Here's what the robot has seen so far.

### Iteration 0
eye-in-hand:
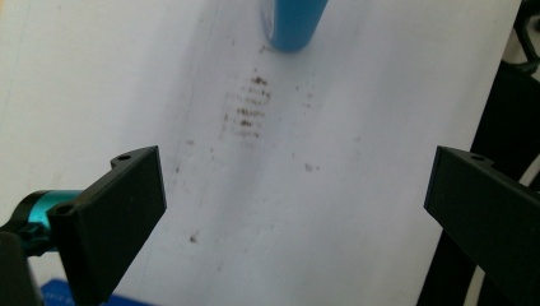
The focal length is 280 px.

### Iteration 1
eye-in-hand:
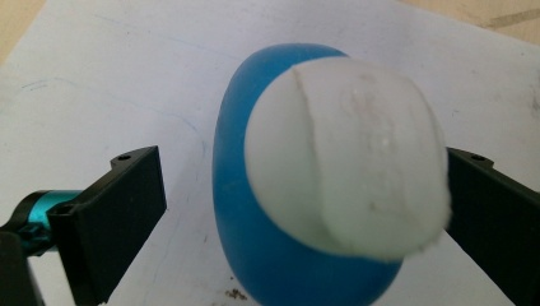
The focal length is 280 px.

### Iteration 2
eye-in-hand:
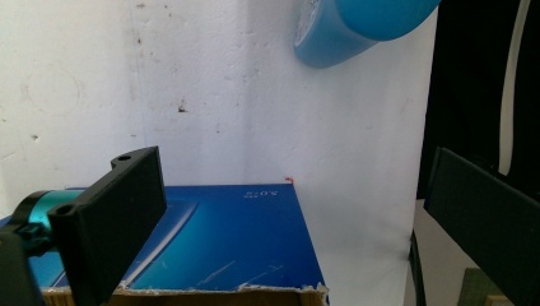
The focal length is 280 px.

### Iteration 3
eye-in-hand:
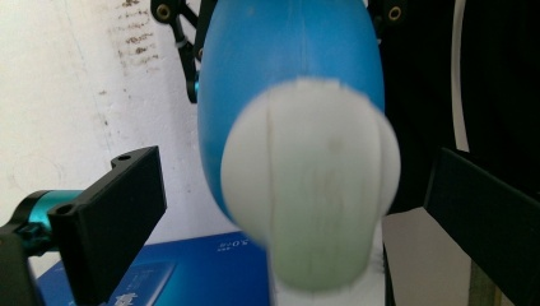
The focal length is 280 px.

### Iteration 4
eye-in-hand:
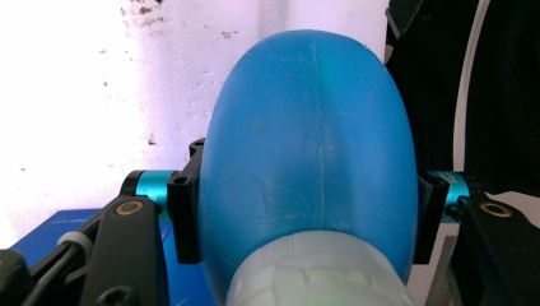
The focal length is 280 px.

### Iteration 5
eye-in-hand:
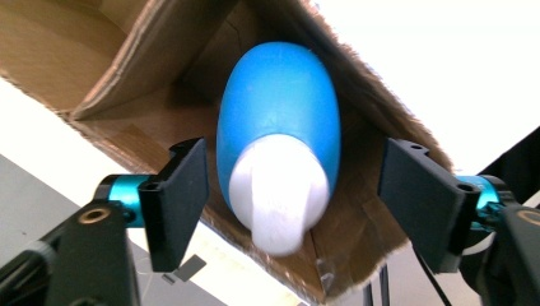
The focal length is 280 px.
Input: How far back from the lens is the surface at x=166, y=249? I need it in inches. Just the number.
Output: 3.1
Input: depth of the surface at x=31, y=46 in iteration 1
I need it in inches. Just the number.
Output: 10.0
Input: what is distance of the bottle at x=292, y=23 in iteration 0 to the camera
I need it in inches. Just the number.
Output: 8.6
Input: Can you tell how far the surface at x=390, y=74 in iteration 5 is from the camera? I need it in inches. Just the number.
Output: 10.5
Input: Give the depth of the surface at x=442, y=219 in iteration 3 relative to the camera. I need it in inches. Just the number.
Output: 3.6
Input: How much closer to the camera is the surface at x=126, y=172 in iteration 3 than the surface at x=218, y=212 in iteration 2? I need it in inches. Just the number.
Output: 6.2
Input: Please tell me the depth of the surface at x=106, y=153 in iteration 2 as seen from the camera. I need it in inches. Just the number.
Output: 11.4
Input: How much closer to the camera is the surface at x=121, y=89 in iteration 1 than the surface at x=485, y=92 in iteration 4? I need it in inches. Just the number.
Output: 3.9
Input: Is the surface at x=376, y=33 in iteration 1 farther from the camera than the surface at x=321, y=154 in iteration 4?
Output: Yes
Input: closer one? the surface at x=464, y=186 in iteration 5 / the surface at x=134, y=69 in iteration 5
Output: surface at x=464, y=186 in iteration 5
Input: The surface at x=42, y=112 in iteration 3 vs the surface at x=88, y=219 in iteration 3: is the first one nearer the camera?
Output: No
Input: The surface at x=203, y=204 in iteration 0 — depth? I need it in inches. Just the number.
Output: 11.5
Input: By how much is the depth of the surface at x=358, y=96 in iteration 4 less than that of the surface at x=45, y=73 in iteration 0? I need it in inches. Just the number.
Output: 8.2
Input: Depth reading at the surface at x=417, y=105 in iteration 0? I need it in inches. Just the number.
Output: 11.5
